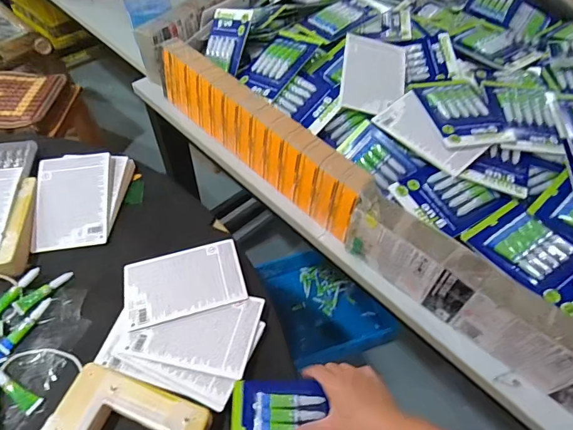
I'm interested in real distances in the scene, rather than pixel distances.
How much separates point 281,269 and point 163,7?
917mm

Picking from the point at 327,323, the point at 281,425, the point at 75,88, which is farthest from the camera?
the point at 327,323

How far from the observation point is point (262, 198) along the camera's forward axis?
0.733 meters

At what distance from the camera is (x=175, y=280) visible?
59.2cm

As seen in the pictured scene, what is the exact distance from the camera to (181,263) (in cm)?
61.1

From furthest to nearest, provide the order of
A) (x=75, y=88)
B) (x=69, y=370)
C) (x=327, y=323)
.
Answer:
(x=327, y=323) > (x=75, y=88) > (x=69, y=370)

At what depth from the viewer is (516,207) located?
60.1 cm

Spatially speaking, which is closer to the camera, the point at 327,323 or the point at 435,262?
the point at 435,262

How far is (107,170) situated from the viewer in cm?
67.9

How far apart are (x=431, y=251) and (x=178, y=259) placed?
365 mm

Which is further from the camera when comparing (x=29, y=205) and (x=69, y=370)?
(x=29, y=205)

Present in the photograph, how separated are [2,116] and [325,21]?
863 millimetres

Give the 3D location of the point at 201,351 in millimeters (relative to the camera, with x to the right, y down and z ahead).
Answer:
(-110, 177, 519)

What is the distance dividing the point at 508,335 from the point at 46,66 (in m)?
1.565

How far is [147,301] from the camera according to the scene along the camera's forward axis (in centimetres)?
56.9

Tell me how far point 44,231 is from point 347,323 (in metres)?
1.003

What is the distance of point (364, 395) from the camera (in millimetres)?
449

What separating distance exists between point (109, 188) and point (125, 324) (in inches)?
9.38

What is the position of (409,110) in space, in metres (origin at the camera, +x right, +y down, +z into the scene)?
(0.206, -0.176, 0.671)

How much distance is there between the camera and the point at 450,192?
0.605 meters

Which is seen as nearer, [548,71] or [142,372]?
[142,372]

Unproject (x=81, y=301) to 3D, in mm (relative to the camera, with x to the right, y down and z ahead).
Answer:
(-295, 124, 579)

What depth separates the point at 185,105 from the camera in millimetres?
809
